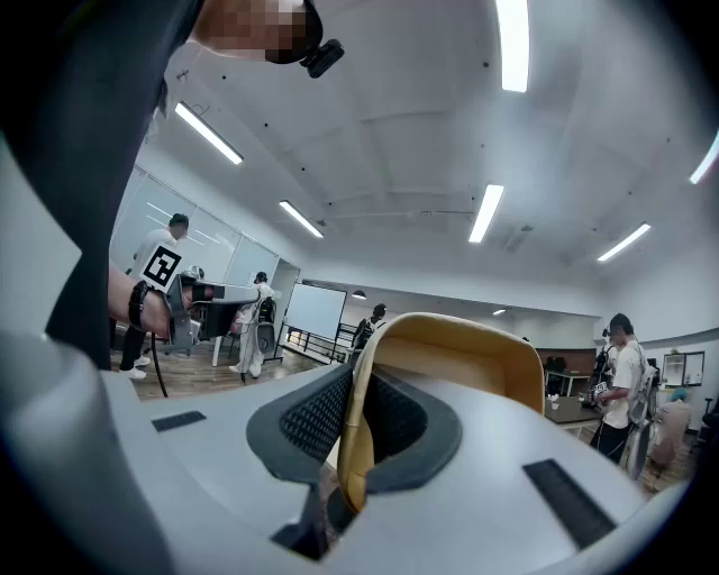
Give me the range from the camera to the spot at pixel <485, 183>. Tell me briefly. It's about 2.19 meters away.
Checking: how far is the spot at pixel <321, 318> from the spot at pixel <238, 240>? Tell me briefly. About 2.58 meters apart.
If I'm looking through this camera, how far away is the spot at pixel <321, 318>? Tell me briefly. Maybe 3.08 meters.
